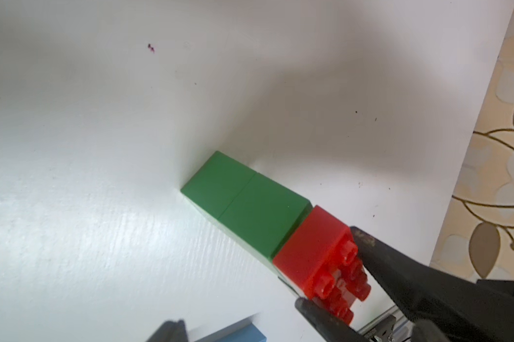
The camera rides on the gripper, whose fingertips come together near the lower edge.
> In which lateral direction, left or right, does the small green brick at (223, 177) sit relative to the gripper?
Left.
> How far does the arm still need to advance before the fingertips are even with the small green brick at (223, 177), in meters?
0.097 m.
